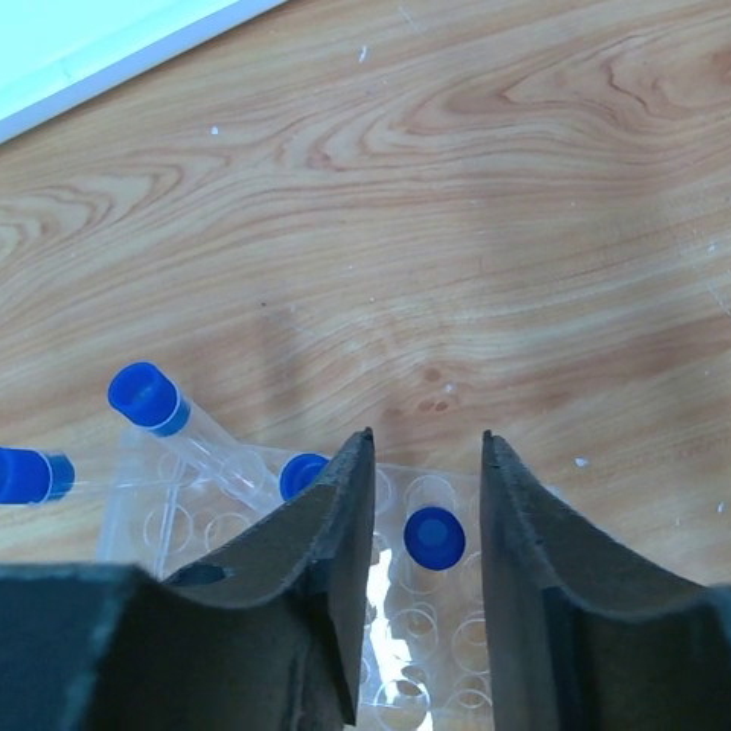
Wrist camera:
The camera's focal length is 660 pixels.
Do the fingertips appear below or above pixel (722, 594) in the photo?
above
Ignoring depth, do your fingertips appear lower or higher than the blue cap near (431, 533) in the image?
higher
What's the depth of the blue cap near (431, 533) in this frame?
134 mm
